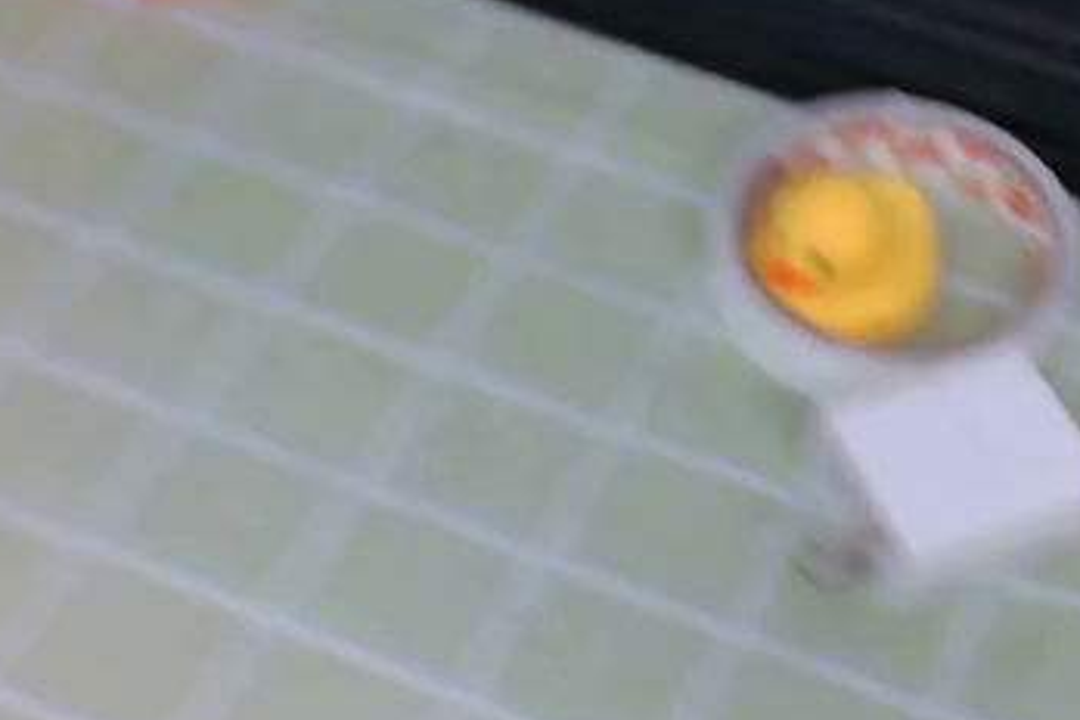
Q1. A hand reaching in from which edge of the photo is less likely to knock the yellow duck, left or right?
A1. Left

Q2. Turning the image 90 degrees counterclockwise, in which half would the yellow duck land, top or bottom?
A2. Top

